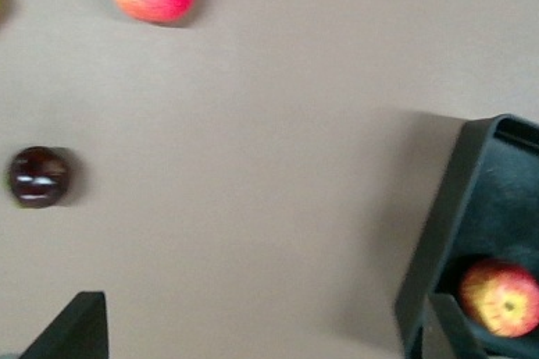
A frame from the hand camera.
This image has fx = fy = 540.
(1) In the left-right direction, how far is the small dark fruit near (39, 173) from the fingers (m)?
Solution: My estimate is 0.237 meters to the left.
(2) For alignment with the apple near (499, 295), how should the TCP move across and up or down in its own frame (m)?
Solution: Go 0.199 meters to the right and 0.136 meters down.
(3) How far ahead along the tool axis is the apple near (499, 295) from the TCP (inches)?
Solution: 13.1 inches along the approach axis.
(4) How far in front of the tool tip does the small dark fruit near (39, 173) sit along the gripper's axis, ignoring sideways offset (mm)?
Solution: 345 millimeters in the pointing direction.
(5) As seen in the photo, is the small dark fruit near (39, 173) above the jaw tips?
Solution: Yes.
